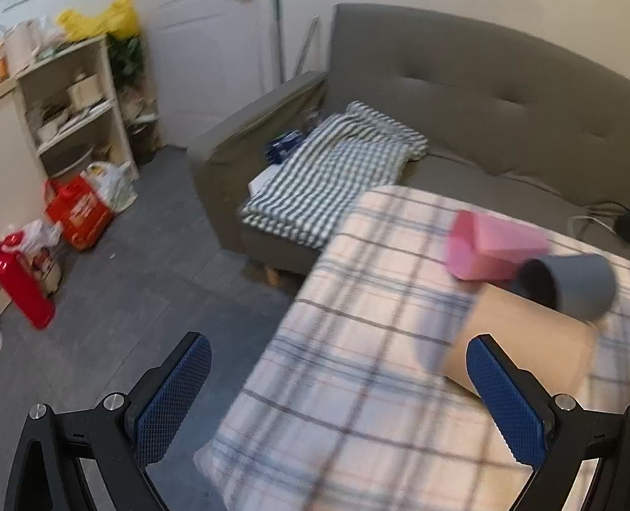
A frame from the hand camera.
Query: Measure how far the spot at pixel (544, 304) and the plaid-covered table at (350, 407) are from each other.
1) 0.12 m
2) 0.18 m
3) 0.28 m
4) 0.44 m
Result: 2
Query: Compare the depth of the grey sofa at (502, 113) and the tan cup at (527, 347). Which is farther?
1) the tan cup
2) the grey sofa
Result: 2
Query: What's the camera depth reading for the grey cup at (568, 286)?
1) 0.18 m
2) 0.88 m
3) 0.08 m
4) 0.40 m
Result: 1
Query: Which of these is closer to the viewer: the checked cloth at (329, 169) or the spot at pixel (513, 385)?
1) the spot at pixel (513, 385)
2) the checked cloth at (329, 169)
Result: 1
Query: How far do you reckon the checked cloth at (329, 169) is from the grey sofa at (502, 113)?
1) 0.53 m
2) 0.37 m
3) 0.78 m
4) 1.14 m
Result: 1
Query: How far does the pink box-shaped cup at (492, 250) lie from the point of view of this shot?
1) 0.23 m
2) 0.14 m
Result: 1
